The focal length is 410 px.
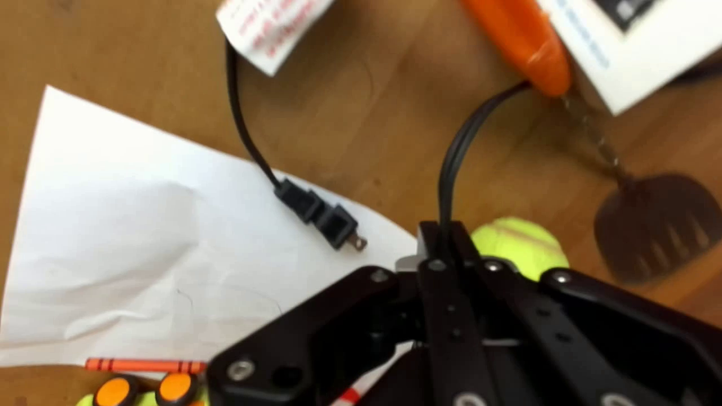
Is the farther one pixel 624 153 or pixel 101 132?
pixel 624 153

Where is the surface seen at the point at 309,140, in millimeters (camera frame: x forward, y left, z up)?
(208, 27, 32)

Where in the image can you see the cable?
[459,149]

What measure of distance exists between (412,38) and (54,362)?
0.319 m

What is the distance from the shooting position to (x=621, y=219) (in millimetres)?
269

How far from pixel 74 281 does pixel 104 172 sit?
77 millimetres

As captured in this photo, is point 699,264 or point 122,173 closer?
point 122,173

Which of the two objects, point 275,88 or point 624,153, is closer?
point 275,88

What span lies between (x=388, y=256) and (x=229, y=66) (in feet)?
0.472

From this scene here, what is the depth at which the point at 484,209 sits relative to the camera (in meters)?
0.252

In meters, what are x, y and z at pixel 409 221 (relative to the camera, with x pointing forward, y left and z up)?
(0.252, -0.028, -0.011)

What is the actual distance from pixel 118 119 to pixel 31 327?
0.158m

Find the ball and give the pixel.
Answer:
(522, 245)

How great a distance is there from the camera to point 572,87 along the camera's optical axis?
20.8 cm

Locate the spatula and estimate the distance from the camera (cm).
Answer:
(654,230), 27.6 cm

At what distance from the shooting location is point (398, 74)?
7.56 inches

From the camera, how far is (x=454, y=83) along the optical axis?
0.199 metres

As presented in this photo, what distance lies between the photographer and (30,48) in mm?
166

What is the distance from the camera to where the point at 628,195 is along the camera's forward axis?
0.257m

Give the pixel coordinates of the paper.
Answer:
(113, 242)

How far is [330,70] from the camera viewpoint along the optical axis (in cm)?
18.7
